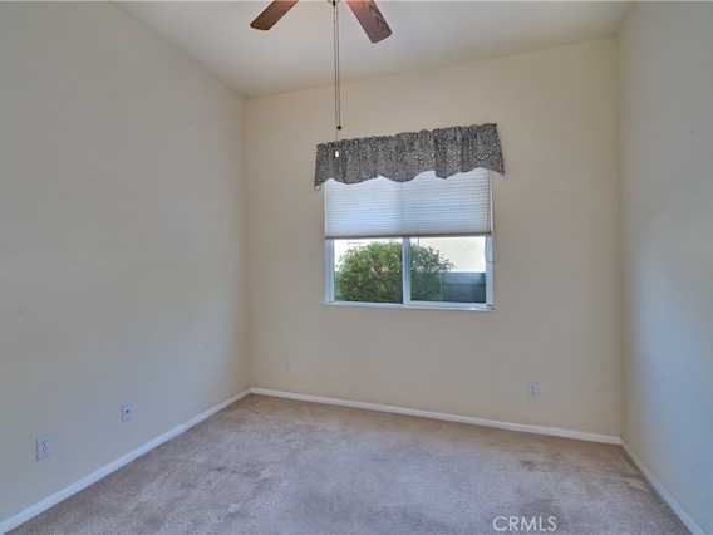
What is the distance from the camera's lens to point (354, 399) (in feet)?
10.9

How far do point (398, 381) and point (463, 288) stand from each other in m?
0.98

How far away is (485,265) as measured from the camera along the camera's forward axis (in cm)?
302

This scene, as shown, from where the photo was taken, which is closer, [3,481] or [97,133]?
[3,481]

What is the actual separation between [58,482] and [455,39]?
3.75m

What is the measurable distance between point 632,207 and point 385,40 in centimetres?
203

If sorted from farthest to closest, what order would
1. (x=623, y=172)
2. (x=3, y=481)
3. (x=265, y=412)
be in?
(x=265, y=412)
(x=623, y=172)
(x=3, y=481)

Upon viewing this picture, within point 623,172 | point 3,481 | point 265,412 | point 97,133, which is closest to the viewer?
point 3,481

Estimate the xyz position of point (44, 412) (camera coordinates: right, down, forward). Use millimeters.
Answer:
(-1677, 779, 1869)

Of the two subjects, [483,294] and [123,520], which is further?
[483,294]

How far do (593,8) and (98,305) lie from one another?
360 cm

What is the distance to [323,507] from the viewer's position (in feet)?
6.33

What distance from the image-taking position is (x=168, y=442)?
2596 mm

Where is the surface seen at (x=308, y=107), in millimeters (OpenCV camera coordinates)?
(-462, -1511, 3409)

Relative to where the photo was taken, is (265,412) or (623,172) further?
(265,412)

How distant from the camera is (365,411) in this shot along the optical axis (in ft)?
10.6

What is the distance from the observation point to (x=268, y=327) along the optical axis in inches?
141

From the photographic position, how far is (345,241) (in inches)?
134

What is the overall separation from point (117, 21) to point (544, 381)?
389 centimetres

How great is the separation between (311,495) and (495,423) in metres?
1.63

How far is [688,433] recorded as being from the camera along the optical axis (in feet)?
6.08

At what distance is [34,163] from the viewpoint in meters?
1.83

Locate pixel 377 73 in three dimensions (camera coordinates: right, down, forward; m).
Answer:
(0.17, -1.66, 3.13)
